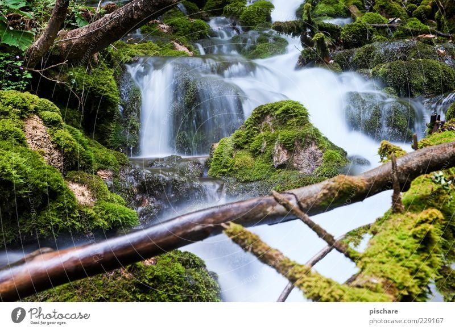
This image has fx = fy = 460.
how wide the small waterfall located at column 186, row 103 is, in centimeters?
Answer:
83.6 cm or so.
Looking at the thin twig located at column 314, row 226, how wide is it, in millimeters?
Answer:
My estimate is 23 mm.
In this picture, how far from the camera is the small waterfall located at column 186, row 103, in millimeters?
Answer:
Somewhere near 3149 mm.
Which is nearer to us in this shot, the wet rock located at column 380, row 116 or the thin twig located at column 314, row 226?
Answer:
The thin twig is nearer.
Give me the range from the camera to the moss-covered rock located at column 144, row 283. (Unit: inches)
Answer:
I'd estimate 67.3 in.
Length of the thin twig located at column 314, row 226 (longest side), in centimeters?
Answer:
Looks like 34.4 cm.
